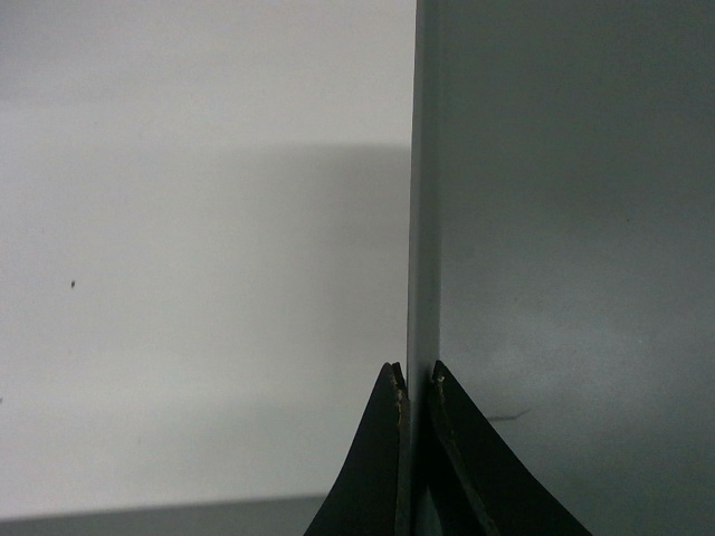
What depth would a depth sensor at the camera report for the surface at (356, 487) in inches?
2.6 in
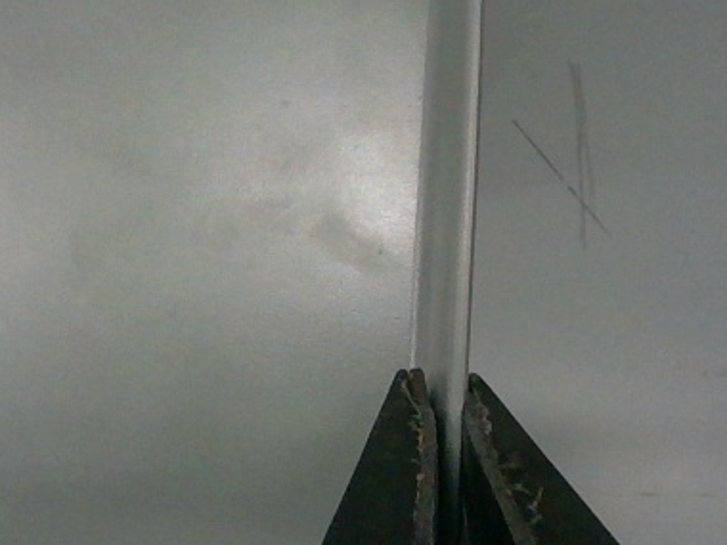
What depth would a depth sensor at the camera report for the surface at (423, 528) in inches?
2.9 in
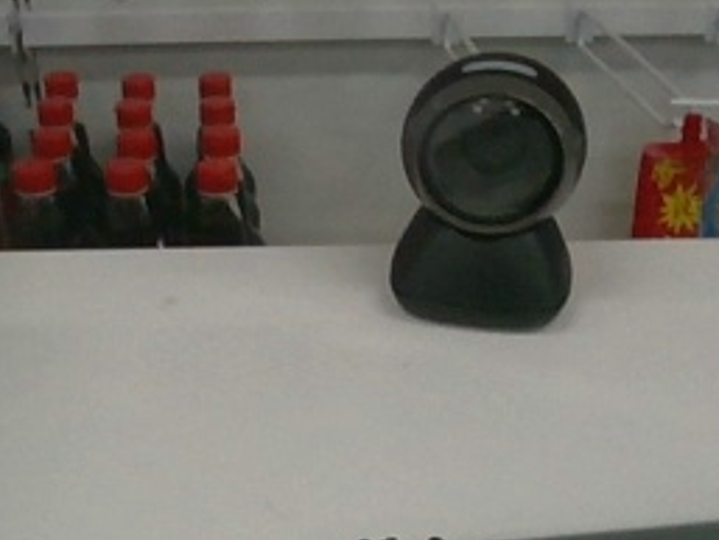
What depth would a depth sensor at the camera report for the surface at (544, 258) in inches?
23.5 in
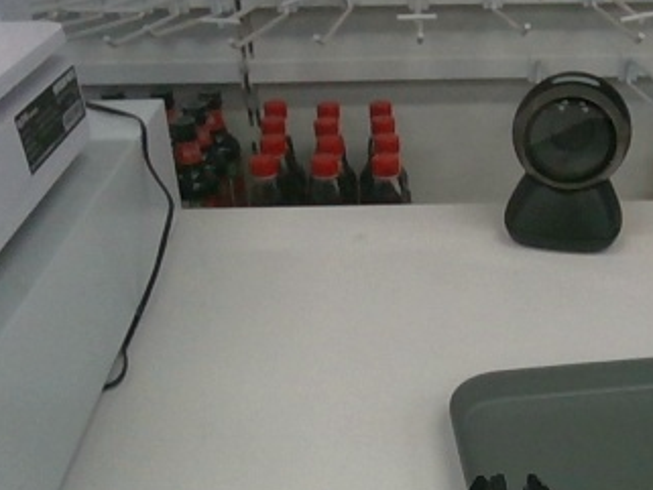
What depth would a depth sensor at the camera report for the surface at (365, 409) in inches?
19.4 in
